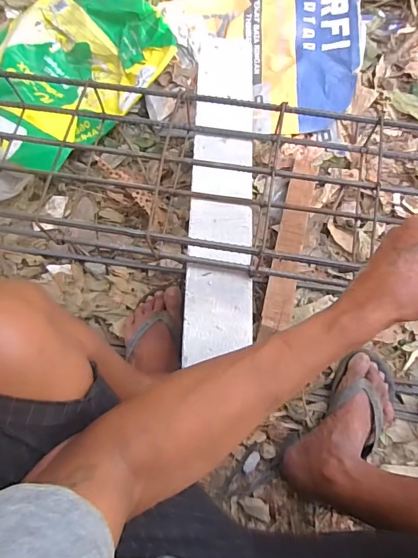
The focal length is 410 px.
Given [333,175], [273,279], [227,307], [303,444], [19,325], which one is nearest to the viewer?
[19,325]

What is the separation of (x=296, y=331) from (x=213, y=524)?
27.5 centimetres

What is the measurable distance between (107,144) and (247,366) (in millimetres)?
670

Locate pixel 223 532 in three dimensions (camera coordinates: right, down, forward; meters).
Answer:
(0.017, 0.275, 0.485)

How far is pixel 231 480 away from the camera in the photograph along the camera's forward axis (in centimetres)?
73.2

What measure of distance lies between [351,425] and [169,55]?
2.575 feet

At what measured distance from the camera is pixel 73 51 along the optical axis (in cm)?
87.6

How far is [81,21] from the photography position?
33.54 inches

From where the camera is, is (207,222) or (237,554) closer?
(237,554)

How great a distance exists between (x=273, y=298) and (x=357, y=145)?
1.273 feet

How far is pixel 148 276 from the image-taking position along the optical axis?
819 mm

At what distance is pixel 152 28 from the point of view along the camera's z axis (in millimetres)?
839

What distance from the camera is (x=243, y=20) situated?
84.3 centimetres

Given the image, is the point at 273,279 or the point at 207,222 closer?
the point at 207,222

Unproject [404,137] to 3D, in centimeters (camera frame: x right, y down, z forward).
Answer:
(41.7, -30.1, 82.9)

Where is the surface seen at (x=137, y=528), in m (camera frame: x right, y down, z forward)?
(-0.067, 0.234, 0.421)

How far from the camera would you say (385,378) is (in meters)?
0.718

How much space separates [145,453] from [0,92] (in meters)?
0.843

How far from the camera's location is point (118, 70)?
884mm

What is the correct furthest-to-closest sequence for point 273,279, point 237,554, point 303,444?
point 273,279 → point 303,444 → point 237,554

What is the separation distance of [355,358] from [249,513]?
0.991 ft

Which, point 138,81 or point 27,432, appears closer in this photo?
point 27,432

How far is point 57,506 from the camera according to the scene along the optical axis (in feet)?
0.856
